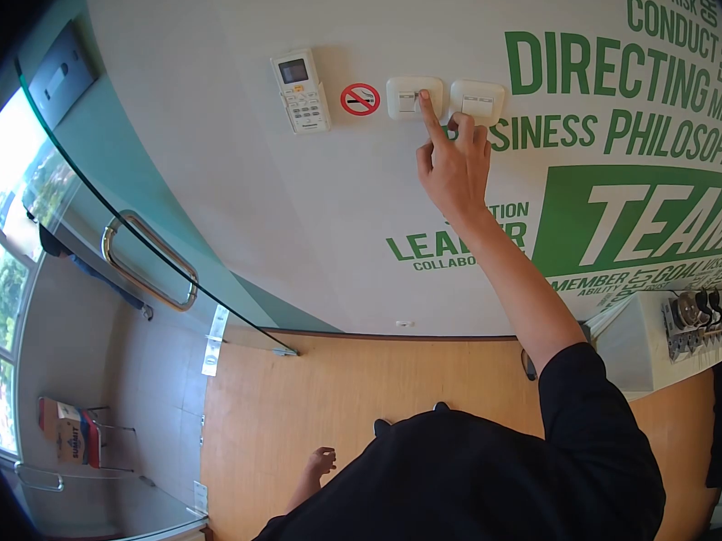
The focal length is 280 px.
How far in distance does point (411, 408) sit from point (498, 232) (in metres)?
1.330

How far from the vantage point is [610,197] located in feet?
1.413

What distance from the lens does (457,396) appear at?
4.528 feet

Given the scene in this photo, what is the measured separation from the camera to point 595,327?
105.0 cm

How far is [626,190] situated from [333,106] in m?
0.639

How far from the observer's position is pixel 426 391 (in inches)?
57.10

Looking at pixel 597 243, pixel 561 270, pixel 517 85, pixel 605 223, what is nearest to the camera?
pixel 517 85

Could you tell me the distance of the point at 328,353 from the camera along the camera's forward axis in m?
1.613

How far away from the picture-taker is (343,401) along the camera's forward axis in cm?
148.0

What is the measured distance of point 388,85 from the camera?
0.340 metres

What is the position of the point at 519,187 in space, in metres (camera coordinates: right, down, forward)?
(0.317, -0.172, 0.485)

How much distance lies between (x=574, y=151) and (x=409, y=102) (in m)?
0.316

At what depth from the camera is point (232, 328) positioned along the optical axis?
1773 millimetres

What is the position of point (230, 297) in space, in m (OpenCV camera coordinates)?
(-0.481, 0.095, 0.952)

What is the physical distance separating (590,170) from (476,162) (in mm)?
298

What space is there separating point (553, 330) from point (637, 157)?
42.8 centimetres

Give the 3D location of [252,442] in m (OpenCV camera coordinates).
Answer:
(-0.708, 1.065, 1.425)

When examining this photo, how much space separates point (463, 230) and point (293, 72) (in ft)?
1.083

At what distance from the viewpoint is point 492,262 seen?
0.361 metres

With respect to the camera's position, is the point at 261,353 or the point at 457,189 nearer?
the point at 457,189

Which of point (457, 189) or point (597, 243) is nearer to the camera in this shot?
point (457, 189)

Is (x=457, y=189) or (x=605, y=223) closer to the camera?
(x=457, y=189)

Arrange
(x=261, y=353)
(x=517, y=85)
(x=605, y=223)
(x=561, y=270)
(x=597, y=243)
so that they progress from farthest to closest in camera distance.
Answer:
(x=261, y=353) > (x=561, y=270) > (x=597, y=243) > (x=605, y=223) > (x=517, y=85)
